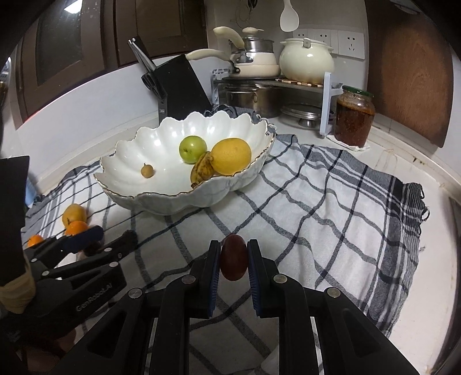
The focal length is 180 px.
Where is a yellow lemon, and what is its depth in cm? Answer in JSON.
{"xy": [231, 154], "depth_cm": 23.3}
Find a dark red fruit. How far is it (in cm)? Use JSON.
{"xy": [234, 253], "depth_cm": 10.8}
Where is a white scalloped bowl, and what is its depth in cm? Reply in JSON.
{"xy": [173, 181], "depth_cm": 27.2}
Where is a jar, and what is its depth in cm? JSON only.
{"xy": [356, 111], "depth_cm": 29.1}
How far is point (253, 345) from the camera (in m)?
0.106
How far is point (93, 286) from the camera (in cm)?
7.3
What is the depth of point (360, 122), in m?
0.301
